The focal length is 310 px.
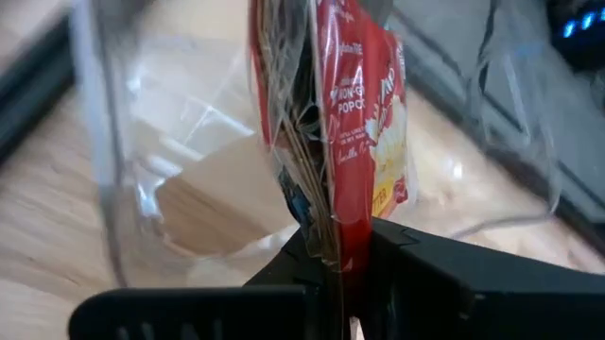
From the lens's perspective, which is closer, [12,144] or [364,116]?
[364,116]

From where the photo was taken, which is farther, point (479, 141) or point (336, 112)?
point (479, 141)

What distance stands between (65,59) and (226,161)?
10.1 centimetres

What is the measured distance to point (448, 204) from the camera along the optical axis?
1.034 feet

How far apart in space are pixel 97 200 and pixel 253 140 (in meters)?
0.099

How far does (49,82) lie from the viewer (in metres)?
0.157

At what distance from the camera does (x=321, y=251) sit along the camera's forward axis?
7.2 centimetres

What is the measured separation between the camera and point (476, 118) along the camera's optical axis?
1.198 ft

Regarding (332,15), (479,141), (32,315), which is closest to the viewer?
(332,15)

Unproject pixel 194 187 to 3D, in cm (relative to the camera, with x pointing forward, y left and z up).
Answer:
(18.9, 6.9, -0.9)

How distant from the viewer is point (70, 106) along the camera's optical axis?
162 millimetres

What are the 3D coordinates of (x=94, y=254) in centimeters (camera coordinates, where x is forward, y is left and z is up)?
(15.9, 11.1, -4.2)

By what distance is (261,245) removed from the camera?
205mm

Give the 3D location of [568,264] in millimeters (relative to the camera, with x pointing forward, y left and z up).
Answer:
(432, -375, -131)

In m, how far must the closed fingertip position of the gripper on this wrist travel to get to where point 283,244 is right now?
0.111

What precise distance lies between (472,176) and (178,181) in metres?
0.311

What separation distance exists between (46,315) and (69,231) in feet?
0.131

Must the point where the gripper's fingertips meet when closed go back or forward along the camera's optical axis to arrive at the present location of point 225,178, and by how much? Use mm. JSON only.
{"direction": "forward", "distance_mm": 90}

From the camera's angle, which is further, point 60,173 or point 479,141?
point 479,141

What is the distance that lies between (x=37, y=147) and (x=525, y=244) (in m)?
0.483

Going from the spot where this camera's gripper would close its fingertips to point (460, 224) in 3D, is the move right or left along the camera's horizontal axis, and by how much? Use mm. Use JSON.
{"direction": "right", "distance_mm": 154}

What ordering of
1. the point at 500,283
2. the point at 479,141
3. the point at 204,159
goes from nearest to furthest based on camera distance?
the point at 500,283, the point at 204,159, the point at 479,141

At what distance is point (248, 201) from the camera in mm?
205

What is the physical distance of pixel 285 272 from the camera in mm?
63

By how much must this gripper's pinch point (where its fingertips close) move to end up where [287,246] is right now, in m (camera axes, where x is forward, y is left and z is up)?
(-0.032, 0.015, 0.001)

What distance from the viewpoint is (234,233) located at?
19.7 centimetres

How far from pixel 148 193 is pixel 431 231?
0.248 metres
